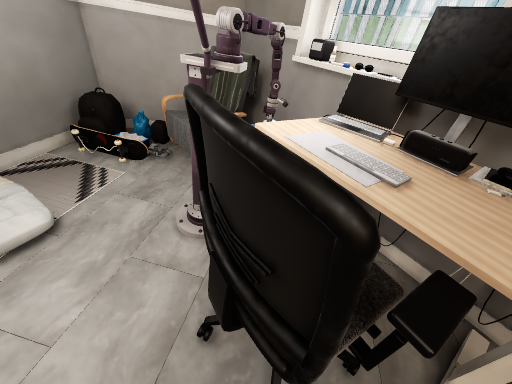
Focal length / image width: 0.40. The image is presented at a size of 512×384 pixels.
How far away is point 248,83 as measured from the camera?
190.9cm

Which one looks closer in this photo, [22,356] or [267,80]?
[22,356]

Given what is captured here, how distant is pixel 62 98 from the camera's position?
1.953 metres

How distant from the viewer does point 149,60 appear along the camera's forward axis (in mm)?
2201

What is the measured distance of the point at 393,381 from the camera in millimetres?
916

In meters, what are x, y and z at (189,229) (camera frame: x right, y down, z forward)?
(-0.419, 0.236, 1.373)

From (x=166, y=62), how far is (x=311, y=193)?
262.6 centimetres

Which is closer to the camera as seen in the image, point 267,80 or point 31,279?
point 31,279

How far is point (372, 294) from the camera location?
675 mm

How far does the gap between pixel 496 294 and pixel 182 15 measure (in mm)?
2991

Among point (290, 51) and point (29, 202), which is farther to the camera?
point (290, 51)

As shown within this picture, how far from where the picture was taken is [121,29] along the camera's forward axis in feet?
6.667

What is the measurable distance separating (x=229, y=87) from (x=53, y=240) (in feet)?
5.548

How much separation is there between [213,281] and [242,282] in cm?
12.0

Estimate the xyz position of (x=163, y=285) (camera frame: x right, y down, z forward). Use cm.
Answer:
(-47.1, 47.6, 110.9)

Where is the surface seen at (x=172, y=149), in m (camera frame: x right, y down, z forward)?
(-0.875, -0.445, 2.282)

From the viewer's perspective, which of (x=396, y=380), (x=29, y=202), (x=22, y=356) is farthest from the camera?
(x=29, y=202)

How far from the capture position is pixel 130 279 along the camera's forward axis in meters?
1.111

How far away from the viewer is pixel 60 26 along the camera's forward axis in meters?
1.804

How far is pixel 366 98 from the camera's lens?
3.948ft

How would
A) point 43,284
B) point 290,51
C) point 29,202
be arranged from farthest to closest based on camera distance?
point 290,51 > point 29,202 > point 43,284

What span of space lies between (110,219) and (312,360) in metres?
1.498

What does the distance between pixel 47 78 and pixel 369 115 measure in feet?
8.151
